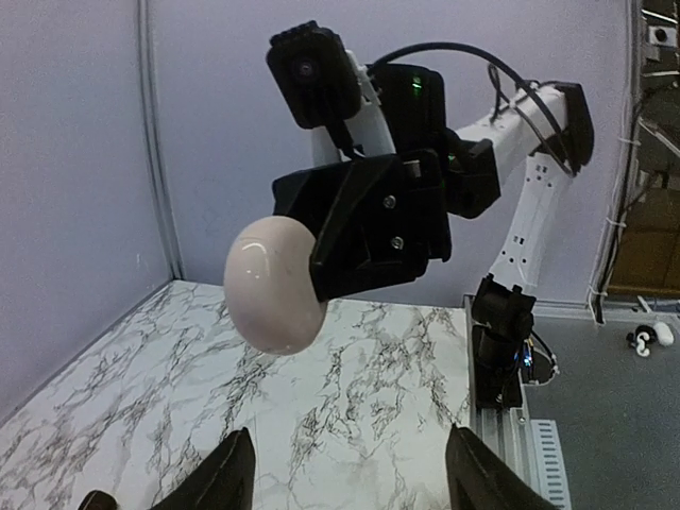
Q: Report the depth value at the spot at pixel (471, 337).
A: About 0.599 metres
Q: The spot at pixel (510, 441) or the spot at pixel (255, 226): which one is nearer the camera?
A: The spot at pixel (255, 226)
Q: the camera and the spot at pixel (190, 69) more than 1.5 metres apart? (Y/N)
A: N
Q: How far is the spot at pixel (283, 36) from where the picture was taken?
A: About 0.149 metres
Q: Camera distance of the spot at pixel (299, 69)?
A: About 0.158 metres
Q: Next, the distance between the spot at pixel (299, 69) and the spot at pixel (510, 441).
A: About 0.467 metres
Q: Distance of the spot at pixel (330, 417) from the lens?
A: About 0.457 metres
